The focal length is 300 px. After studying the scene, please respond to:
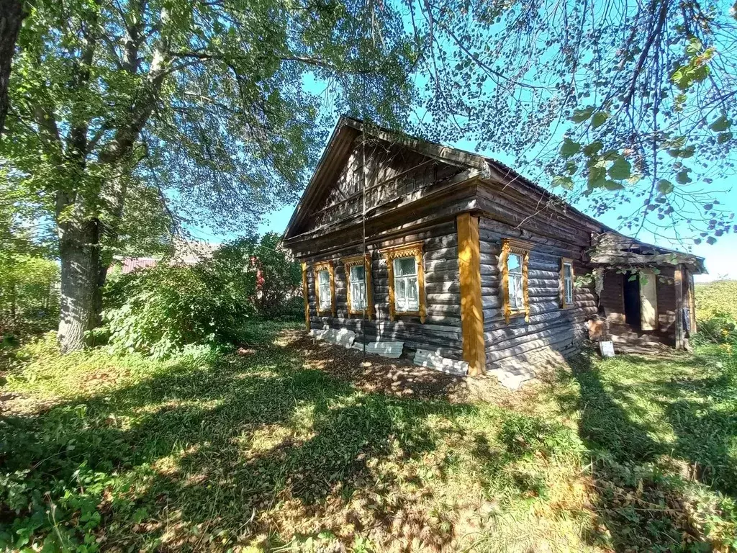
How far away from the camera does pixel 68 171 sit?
6.46 m

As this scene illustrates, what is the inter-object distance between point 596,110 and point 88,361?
10333 mm

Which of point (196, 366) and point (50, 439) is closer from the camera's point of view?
point (50, 439)

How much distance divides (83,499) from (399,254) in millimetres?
6762

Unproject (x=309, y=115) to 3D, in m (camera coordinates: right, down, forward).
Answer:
(-2.08, -5.70, 10.52)

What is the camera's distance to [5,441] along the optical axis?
2.97m

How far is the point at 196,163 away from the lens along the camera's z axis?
10.3 metres

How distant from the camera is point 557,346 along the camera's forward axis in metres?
8.89

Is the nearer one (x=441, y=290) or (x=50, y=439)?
(x=50, y=439)

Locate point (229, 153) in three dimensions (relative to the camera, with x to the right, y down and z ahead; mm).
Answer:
(-5340, -4757, 11445)

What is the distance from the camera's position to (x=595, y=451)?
3.70m

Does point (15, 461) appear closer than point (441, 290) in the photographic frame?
Yes

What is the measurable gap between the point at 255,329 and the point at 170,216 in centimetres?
596

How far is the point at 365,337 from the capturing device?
8703mm

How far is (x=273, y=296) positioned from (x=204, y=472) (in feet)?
54.0

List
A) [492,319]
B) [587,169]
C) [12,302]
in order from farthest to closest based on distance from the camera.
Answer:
1. [12,302]
2. [492,319]
3. [587,169]

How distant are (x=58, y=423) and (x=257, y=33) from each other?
877 cm

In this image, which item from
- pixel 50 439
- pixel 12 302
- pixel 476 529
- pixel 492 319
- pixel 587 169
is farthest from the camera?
pixel 12 302

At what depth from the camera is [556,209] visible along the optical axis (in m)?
4.96

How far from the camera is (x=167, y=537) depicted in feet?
8.71

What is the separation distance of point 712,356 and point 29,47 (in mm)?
17088

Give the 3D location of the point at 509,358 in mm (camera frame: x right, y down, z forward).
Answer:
(3308, 1927, 6945)

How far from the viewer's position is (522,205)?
748cm
